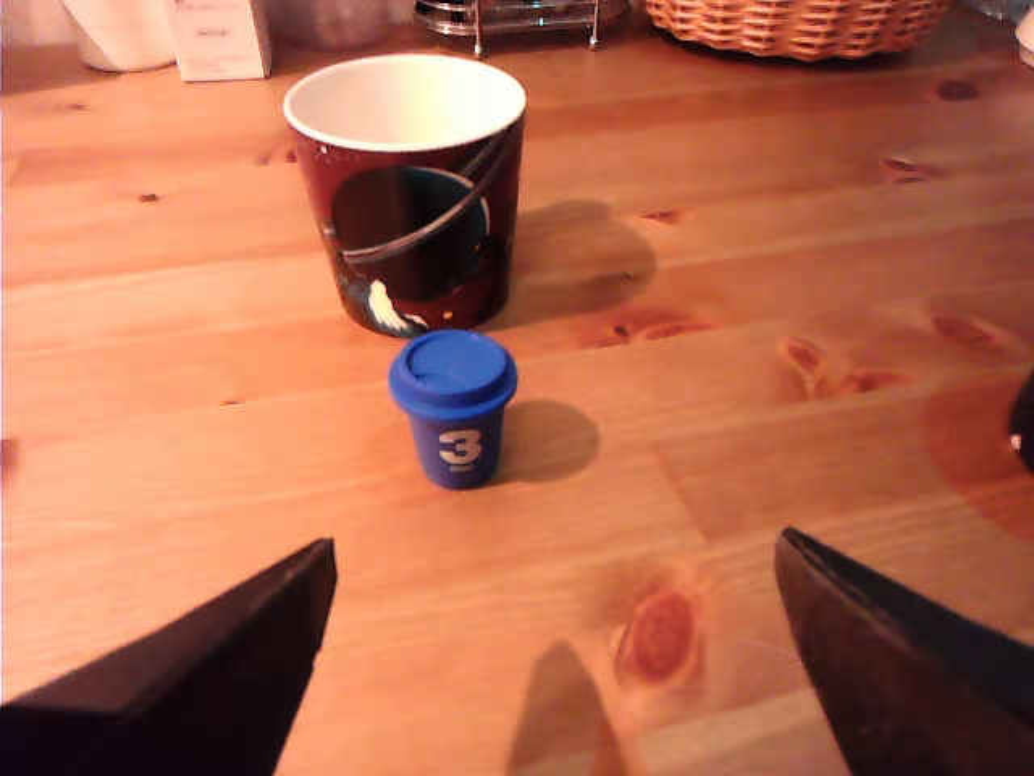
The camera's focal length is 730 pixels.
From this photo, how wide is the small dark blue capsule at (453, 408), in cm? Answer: My estimate is 2.8 cm.
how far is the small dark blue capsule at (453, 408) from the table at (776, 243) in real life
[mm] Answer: 208 mm or so.
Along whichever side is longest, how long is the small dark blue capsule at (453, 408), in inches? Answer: Roughly 1.9 in at its longest.
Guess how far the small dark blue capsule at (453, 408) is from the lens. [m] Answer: Its depth is about 0.197 m.
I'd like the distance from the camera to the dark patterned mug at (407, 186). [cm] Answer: About 23.3 cm from the camera.
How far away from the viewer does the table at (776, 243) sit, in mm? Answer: About 338 mm.
